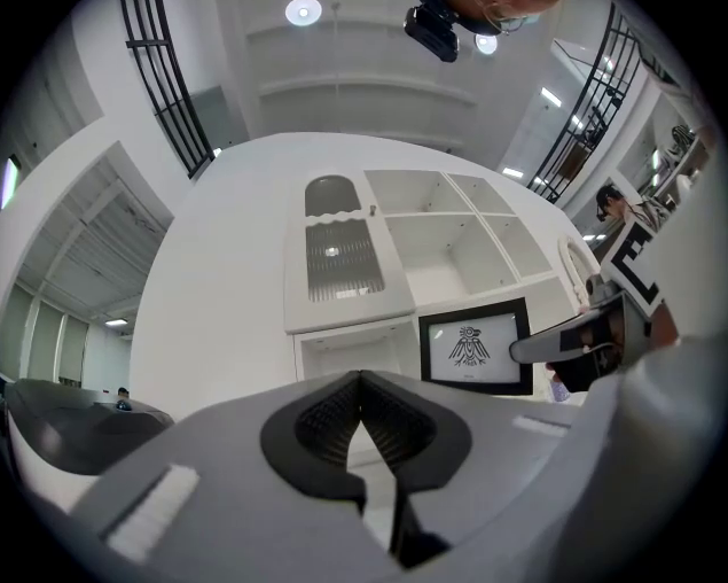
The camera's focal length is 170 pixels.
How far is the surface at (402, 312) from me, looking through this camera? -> 38.3 centimeters.
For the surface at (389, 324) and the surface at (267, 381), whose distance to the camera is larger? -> The surface at (267, 381).
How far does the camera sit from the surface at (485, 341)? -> 18.9 centimeters.
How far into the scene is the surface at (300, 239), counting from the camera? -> 45.6 centimeters.
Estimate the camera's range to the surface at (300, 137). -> 147.3 centimeters.
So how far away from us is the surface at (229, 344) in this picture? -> 55.6 centimeters.
